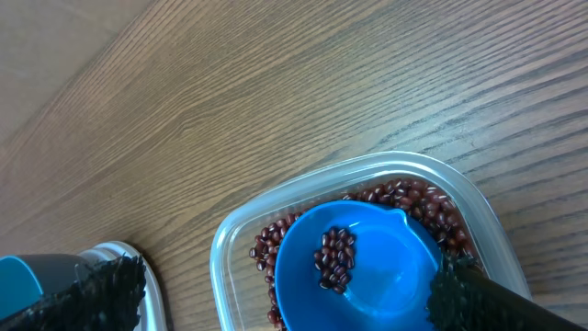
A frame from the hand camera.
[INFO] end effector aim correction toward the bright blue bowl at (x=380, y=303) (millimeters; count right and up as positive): 53, -79
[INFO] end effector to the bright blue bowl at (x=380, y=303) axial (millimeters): 56
